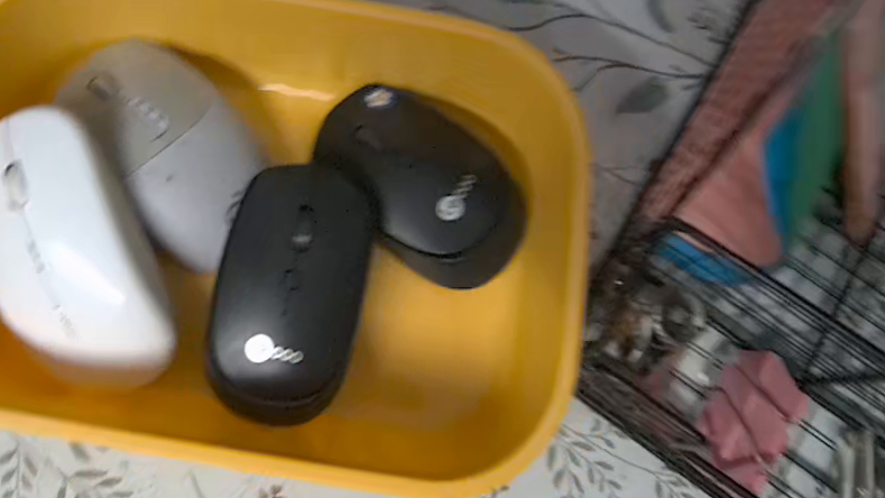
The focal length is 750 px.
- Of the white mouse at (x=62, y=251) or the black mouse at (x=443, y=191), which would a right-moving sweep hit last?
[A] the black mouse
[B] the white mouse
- [A]
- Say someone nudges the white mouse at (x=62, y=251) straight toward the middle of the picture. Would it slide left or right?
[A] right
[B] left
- [A]
